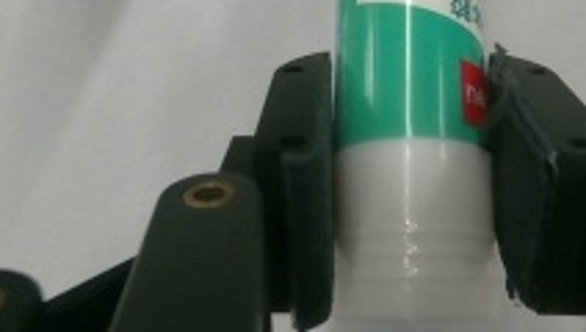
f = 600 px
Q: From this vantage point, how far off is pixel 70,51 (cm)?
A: Close to 17.1 cm.
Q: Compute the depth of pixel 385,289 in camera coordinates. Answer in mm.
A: Roughly 76 mm.
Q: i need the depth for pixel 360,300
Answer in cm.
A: Somewhere near 7.8 cm.
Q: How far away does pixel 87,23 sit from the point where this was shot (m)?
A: It's about 0.173 m away.
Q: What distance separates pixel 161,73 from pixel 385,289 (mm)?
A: Around 110 mm.
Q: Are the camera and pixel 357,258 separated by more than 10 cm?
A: no
